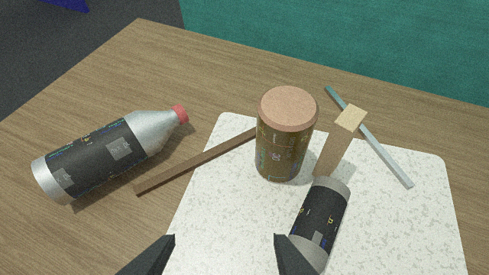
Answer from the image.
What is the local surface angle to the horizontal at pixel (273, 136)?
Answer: ~90°
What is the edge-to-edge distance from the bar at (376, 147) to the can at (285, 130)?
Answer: ~109 mm
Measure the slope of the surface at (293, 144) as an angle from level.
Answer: ~90°
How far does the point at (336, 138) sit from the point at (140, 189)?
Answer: ~253 mm
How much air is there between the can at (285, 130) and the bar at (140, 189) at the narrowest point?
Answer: ~22 mm
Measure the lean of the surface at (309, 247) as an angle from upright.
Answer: ~89°
